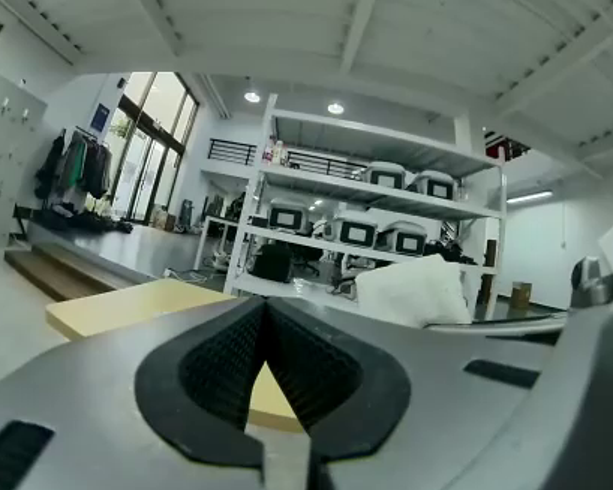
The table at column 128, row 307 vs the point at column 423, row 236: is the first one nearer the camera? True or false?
True

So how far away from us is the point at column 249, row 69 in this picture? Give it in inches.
70 inches

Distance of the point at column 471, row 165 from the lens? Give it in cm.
165 centimeters

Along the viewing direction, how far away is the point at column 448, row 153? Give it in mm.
1532 millimeters

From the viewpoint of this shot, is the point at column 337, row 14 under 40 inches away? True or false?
False

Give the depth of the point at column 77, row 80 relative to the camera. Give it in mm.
1640 millimeters

